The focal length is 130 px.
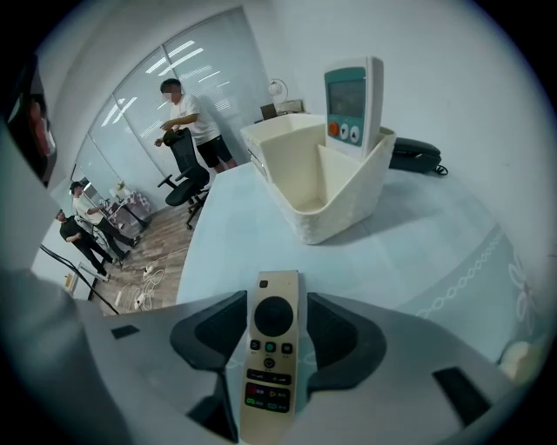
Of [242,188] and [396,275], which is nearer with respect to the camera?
[396,275]

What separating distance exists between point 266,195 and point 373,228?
0.594 ft

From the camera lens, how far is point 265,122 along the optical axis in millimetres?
239

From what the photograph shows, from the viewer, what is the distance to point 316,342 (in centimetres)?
7.1

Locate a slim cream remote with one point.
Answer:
(270,373)

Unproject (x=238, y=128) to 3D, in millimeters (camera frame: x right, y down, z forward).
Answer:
(-546, -1405, 1548)

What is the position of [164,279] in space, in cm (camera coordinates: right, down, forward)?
(-127.7, 58.1, 116.4)

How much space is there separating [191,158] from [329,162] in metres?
1.650

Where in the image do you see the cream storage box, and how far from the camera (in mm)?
[312,188], 180 mm

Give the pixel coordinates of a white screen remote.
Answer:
(353,95)

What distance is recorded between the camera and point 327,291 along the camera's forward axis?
11.9 centimetres

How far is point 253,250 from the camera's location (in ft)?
0.564

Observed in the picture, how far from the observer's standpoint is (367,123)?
0.073 m

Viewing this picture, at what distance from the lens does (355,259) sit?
0.428 ft

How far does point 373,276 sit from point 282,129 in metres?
0.320

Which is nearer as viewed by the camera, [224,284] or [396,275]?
[396,275]

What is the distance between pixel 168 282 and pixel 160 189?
1.780 m

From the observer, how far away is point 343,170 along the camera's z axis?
119mm

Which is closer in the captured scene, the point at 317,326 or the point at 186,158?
the point at 317,326

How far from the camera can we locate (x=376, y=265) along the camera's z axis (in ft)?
0.390
